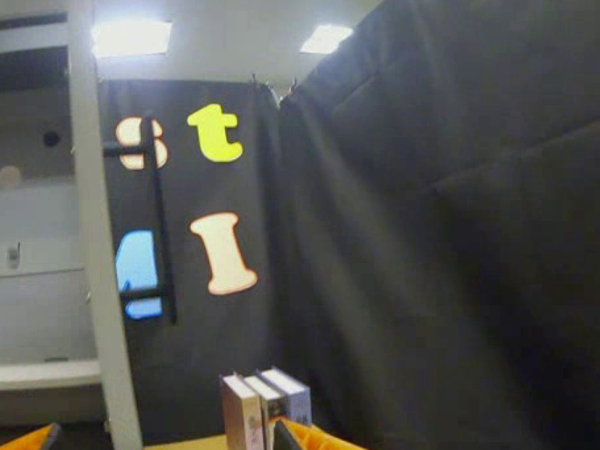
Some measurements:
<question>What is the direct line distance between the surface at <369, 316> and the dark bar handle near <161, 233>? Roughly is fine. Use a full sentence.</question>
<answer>The dark bar handle near <161, 233> lies at a distance from the surface at <369, 316> of about 0.7 m.</answer>
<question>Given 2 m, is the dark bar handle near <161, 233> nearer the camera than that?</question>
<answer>Yes</answer>
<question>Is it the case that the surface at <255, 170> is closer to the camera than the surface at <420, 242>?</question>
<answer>No</answer>
